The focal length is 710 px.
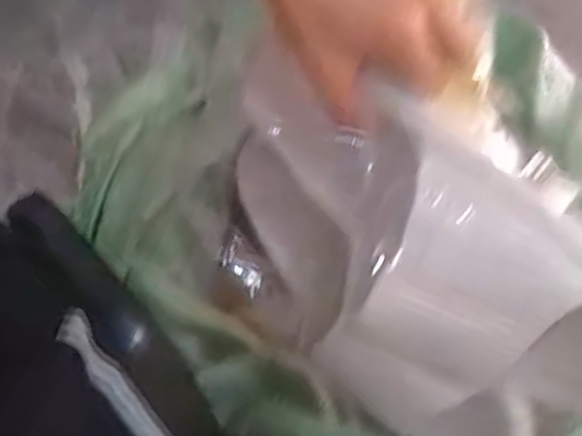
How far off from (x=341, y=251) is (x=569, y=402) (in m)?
0.16

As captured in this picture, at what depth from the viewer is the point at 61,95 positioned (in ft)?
4.34

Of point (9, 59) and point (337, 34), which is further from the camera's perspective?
point (9, 59)

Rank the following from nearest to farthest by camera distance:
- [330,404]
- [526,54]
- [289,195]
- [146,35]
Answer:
[289,195], [330,404], [526,54], [146,35]

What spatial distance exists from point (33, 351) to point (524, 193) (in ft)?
1.08

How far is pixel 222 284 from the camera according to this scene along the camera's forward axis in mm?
788

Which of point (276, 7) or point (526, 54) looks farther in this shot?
point (526, 54)

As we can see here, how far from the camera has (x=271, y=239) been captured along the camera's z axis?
554 mm

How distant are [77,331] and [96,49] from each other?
36.98 inches

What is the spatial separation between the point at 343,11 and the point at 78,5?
3.600ft

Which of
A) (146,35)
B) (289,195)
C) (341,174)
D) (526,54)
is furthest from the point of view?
(146,35)

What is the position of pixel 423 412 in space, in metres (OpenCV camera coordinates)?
(0.089, 0.130, 0.476)

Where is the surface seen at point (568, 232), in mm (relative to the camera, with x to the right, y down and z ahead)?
(138, 8, 360)

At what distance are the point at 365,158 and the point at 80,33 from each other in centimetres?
107.0

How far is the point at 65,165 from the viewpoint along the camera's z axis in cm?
130.5

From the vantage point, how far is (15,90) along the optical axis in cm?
132.7

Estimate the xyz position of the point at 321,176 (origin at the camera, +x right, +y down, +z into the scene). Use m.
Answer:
(0.018, -0.025, 0.436)

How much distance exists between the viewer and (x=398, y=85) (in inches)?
15.24

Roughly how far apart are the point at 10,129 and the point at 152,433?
3.251 feet

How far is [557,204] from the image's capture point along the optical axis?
0.36 meters

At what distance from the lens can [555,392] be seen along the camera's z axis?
1.311 ft

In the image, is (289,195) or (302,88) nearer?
(302,88)

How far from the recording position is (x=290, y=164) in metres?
0.46
